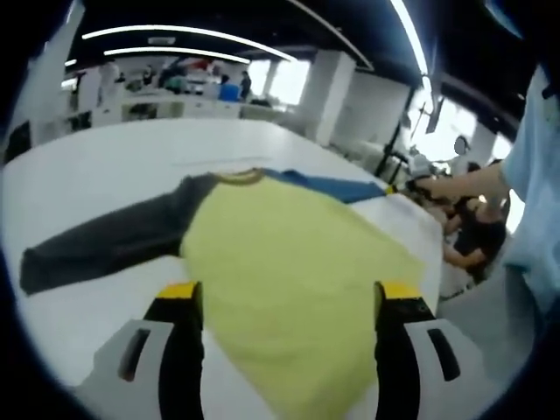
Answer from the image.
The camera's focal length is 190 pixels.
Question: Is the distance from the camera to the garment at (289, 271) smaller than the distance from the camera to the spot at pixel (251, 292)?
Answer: no

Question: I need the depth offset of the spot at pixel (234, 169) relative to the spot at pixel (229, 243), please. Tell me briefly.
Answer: 7.8 inches more distance.

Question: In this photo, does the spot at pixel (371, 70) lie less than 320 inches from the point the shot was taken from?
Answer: yes

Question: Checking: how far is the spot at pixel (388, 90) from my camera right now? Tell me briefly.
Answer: About 135.5 inches.

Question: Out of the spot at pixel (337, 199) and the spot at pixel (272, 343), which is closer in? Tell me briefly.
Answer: the spot at pixel (272, 343)

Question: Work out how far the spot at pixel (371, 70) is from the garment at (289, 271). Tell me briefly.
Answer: 212.1 inches or so.

